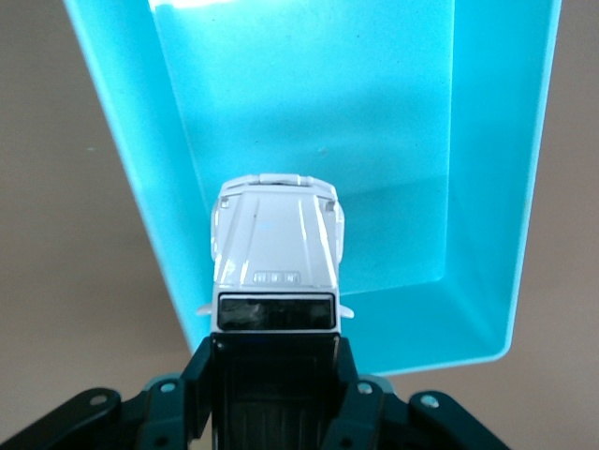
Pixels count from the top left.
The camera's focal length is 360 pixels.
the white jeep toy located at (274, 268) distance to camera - 134mm.
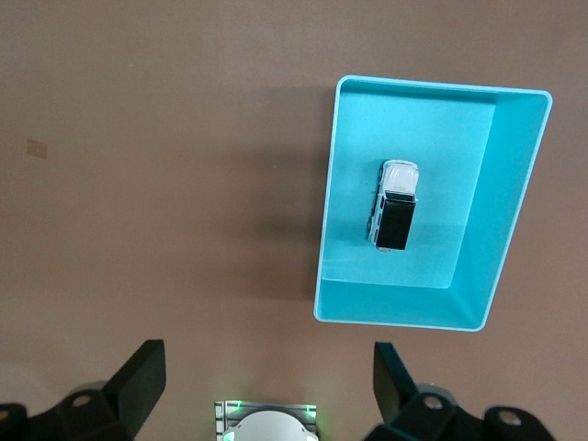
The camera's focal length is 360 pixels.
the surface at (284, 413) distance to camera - 671mm.
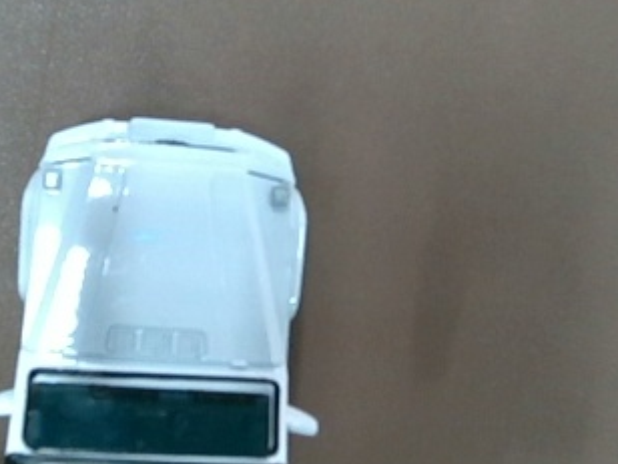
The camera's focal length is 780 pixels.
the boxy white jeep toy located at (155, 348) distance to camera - 130mm.
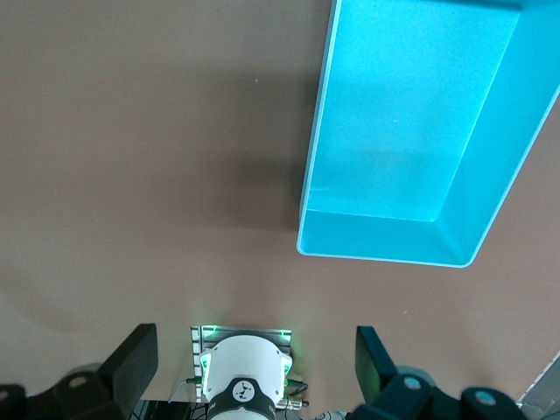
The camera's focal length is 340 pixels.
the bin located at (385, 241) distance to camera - 482mm.
